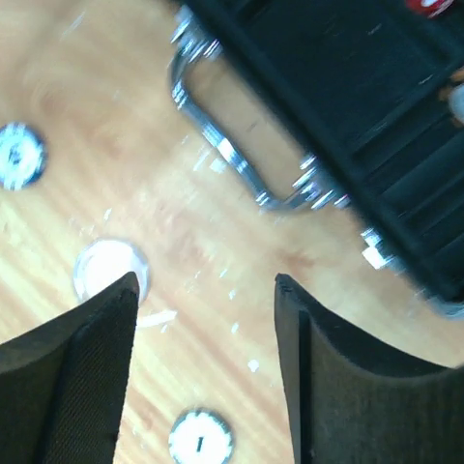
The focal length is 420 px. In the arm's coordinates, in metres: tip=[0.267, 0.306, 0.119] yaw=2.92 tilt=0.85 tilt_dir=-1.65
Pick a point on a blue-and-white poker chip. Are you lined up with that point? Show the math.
Blue-and-white poker chip: pixel (18, 145)
Going straight down, the gripper lands at: (241, 255)
Gap right in the picture ≈ -0.147 m
Gap up in the picture ≈ 0.069 m
Picture right, in the arm's axes = (cos(yaw), sin(yaw)) = (cos(2.92), sin(2.92)) = (-0.976, 0.220)
Picture up, in the arm's axes = (-sin(yaw), cos(yaw)) = (-0.220, -0.976)
Move = gap right × picture right + gap up × picture up = -0.147 × (-0.976, 0.220) + 0.069 × (-0.220, -0.976) = (0.128, -0.100) m
New position = tip + move = (0.267, 0.306) + (0.128, -0.100) = (0.395, 0.206) m
Distance to move = √(0.128² + (-0.100)²) = 0.162 m
Lined up (within 0.02 m)? 0.162 ≥ 0.02, so no
